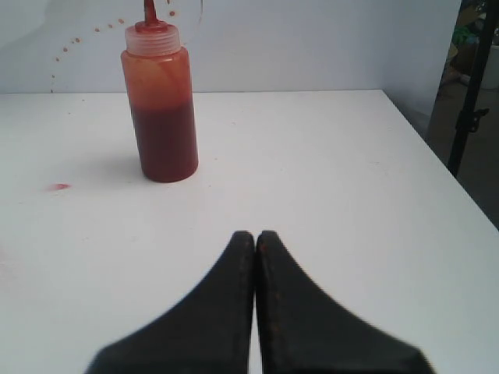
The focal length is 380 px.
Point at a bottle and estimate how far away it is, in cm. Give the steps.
Location: (160, 102)
Edges: (128, 96), (191, 85)
Size in pixels = √((191 − 128)² + (96 − 85)²) = 64 px
Actual size ≈ 7.2 cm
Depth = focal length × actual size / size in pixels = 380 × 7.2 / 64 = 42.8 cm
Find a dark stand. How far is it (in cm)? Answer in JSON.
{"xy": [472, 93], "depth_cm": 70.7}
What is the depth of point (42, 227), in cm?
39.9
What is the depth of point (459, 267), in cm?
35.2
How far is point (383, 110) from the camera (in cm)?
63.7
